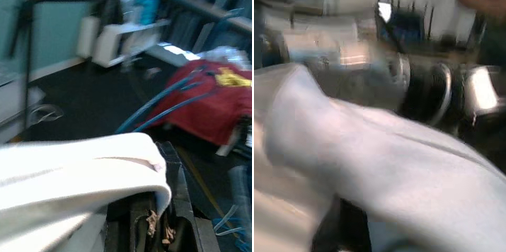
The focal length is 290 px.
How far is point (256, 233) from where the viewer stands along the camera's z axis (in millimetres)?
98

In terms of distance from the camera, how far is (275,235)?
0.10 meters

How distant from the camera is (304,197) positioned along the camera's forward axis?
95mm

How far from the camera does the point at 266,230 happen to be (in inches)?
3.77

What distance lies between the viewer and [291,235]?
9.2 cm
